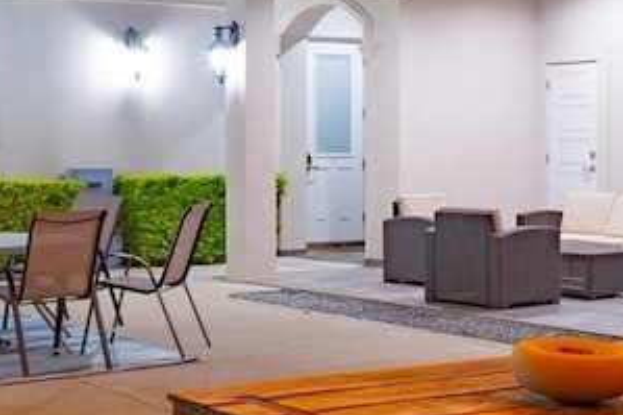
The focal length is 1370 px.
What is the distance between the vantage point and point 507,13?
1446cm

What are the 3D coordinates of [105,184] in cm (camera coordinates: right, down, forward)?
(-207, -23, 1366)

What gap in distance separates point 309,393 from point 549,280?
308 inches

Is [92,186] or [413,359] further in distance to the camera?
[92,186]

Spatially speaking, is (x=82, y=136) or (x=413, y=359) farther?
(x=82, y=136)

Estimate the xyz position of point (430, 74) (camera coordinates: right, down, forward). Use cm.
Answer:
(120, -135, 1396)

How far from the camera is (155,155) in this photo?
14.5 metres

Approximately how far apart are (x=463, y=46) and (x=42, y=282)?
8.01 m

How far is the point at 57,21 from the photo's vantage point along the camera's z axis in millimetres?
13789

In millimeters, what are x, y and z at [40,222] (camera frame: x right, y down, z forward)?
(-1362, 75, 6831)

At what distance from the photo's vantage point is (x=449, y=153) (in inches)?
557

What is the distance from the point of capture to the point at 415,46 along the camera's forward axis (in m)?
13.8

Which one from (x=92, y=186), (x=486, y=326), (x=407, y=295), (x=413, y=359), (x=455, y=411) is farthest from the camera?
(x=92, y=186)

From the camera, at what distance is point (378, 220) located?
13970 mm

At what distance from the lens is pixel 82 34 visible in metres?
14.0

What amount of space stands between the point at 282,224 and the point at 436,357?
298 inches

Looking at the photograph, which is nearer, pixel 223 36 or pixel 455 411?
pixel 455 411

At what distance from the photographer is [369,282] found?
12141 mm

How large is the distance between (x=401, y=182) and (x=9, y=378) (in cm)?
728

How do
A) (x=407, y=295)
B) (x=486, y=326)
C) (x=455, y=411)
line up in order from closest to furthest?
(x=455, y=411) < (x=486, y=326) < (x=407, y=295)

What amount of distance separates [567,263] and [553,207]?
353 centimetres

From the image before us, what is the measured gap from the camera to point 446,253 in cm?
1063

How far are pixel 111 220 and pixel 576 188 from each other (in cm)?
651
